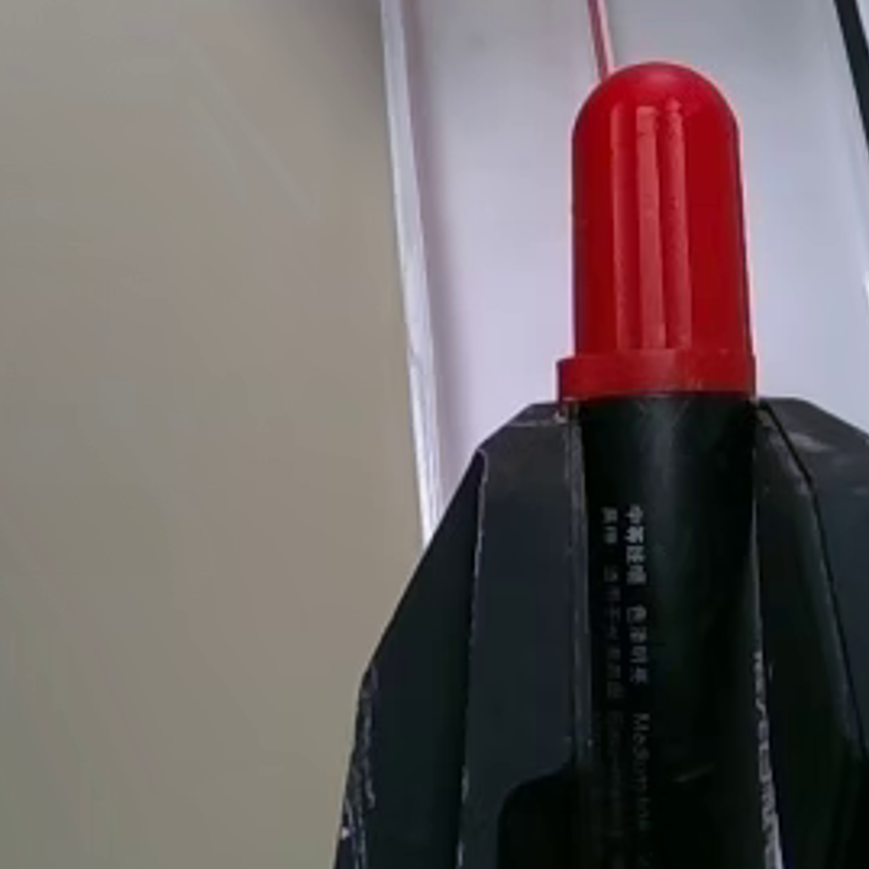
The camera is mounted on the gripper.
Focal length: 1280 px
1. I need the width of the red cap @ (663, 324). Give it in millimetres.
I'd say 16 mm.
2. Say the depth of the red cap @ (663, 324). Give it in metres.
Depth: 0.116 m.
